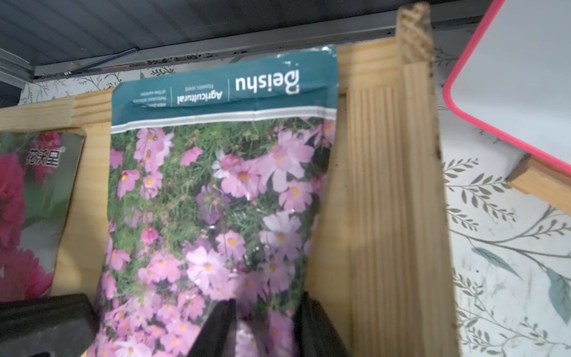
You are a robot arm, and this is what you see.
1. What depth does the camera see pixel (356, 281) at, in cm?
It's roughly 9.7 cm from the lens.
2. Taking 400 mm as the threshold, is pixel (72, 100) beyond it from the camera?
nope
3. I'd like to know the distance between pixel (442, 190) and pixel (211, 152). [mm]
roughly 81 mm
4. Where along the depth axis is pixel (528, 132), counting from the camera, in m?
That's 0.214 m.
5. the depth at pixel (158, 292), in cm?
It's 10.7 cm away.
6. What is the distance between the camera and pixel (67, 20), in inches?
16.3 in.
